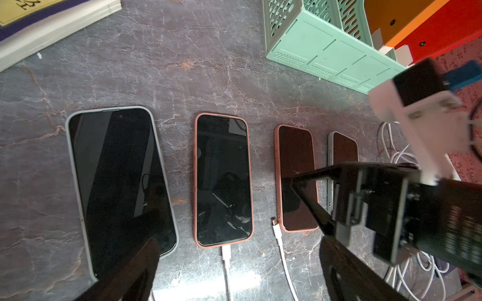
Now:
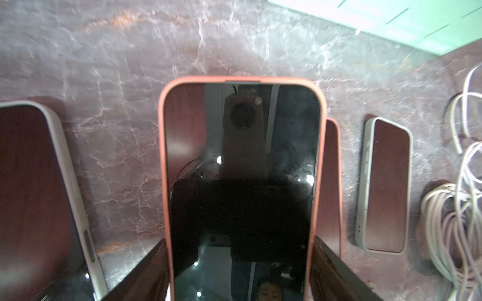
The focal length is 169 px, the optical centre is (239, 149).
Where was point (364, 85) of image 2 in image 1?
[326, 111]
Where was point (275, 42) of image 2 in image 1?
[271, 82]
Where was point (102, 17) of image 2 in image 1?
[175, 62]
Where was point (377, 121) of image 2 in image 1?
[335, 133]
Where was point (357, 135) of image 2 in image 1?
[324, 143]
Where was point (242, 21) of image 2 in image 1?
[252, 69]
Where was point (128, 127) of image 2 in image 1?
[189, 127]
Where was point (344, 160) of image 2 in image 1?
[317, 157]
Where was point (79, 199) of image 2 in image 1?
[163, 167]
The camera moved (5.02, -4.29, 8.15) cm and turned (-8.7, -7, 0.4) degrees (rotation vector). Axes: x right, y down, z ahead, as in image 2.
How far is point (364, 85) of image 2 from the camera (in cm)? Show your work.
Same point in image 1: (326, 111)
Lens distortion: small
Without the rotation = (326, 111) rotated by (8.7, 7, -0.4) degrees = (359, 78)
Shift in y = 78 - 85 = -7 px, too small to triangulate
Depth ≈ 22.4 cm
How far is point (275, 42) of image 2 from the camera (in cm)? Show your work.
Same point in image 1: (271, 82)
Lens distortion: small, but non-square pixels can throw off triangulation
Depth ≈ 18.6 cm
